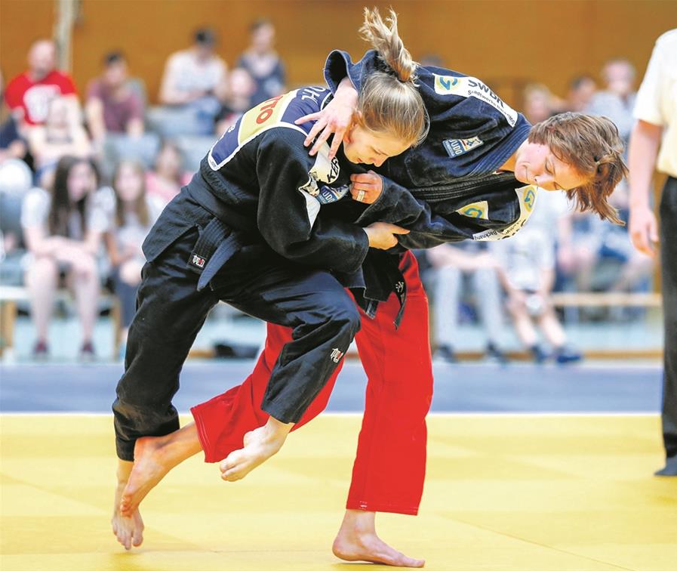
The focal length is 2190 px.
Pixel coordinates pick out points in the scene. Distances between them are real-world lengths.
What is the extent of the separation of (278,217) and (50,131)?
13.6 metres

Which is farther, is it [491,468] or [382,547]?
[491,468]

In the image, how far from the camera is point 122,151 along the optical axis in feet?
68.2

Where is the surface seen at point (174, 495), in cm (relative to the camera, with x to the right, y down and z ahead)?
(-61, 78, 809)

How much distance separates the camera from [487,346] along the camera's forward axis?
1748cm

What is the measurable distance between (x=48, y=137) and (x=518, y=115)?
13.0m

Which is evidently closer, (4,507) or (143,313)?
(143,313)

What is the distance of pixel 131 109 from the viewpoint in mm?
21720

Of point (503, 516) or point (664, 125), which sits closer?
point (503, 516)

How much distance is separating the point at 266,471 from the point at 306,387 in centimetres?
310

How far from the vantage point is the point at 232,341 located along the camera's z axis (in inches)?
727

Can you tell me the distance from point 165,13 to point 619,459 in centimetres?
1853

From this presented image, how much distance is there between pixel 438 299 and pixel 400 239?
1098 centimetres

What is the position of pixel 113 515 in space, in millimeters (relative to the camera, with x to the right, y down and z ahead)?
(-688, 703, 6687)

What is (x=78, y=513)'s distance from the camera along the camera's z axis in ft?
24.4

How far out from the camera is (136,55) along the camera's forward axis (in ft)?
89.6

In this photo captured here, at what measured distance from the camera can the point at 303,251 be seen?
6.00 metres

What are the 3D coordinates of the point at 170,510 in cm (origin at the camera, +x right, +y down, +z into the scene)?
(-59, 79, 764)

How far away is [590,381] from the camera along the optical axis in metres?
15.4

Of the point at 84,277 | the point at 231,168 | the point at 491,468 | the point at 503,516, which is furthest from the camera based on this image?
the point at 84,277

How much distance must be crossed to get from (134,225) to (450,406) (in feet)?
17.5

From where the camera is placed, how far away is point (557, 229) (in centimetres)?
1902

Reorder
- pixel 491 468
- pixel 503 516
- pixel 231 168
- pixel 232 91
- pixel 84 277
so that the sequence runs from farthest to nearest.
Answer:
pixel 232 91 > pixel 84 277 > pixel 491 468 > pixel 503 516 > pixel 231 168
